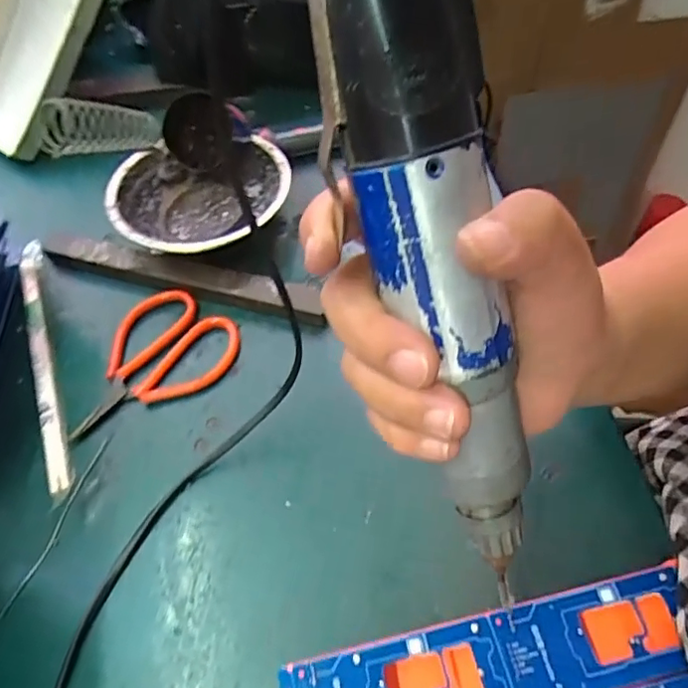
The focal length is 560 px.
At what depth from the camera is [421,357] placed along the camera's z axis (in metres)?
0.166

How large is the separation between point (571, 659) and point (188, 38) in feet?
1.616

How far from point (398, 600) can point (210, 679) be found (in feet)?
0.313

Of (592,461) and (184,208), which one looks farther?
(184,208)

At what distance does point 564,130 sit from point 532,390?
0.718 meters

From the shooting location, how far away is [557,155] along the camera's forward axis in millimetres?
855

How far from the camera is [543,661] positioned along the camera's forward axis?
0.241 m

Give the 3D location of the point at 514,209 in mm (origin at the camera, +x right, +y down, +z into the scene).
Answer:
(47, -37, 155)

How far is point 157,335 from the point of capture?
371 mm

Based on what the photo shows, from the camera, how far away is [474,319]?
16.8 centimetres

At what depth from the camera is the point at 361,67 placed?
0.144 m

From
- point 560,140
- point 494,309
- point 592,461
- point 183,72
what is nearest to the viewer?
point 494,309

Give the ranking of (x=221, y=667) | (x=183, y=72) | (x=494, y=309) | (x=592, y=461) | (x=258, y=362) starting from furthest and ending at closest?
(x=183, y=72) → (x=258, y=362) → (x=592, y=461) → (x=221, y=667) → (x=494, y=309)

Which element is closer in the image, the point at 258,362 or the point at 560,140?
the point at 258,362

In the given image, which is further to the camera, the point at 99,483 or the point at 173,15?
the point at 173,15

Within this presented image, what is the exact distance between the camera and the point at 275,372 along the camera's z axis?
0.350 metres

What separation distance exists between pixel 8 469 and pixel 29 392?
0.049m

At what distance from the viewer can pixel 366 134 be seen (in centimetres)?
15.2

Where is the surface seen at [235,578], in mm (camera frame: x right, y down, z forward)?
(-56, 121, 290)

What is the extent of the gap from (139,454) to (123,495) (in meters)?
0.025

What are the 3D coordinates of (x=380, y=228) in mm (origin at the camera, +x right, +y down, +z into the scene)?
(10, -33, 162)

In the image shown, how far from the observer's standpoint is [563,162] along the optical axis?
87.2 centimetres

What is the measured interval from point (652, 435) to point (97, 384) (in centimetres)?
34.0
